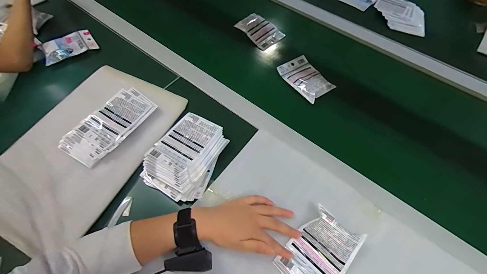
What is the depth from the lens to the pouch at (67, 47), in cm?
64.7
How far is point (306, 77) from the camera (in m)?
0.61
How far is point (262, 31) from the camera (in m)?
0.71
